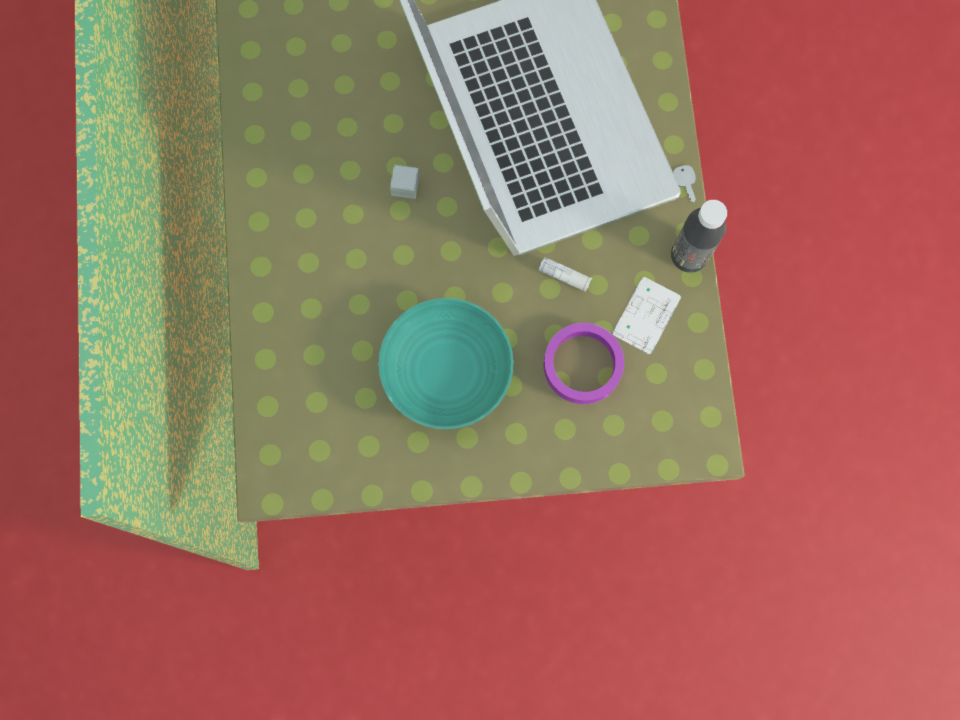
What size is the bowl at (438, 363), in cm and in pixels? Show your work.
Physical span ≈ 16.1 cm
Endpoints: (379, 363), (512, 363)
Span in the image = 512 - 379 = 133 px
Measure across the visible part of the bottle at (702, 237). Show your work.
Physical span ≈ 4.6 cm
Endpoints: (683, 225), (716, 246)
Span in the image = √((716 - 683)² + (246 - 225)²) = 39 px
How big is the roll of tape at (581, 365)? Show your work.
Physical span ≈ 10.1 cm
Endpoints: (565, 399), (601, 327)
Span in the image = √((601 - 565)² + (399 - 327)²) = 80 px
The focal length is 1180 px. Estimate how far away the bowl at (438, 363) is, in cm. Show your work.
Depth = focal length × physical span / span in the image = 1180 × 16.1 / 133 = 142.8 cm
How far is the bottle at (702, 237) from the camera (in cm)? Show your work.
Depth = focal length × physical span / span in the image = 1180 × 4.6 / 39 = 139.2 cm
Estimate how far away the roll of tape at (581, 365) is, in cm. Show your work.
Depth = focal length × physical span / span in the image = 1180 × 10.1 / 80 = 149.0 cm
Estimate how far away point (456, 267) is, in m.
1.490
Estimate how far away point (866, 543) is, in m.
2.082
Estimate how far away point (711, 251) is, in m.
1.420
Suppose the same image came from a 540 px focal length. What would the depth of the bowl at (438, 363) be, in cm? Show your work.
Depth = focal length × physical span / span in the image = 540 × 16.1 / 133 = 65.4 cm
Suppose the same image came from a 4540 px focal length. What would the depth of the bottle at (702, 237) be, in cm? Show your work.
Depth = focal length × physical span / span in the image = 4540 × 4.6 / 39 = 535.5 cm
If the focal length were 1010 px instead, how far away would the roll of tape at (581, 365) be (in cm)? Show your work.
Depth = focal length × physical span / span in the image = 1010 × 10.1 / 80 = 127.5 cm
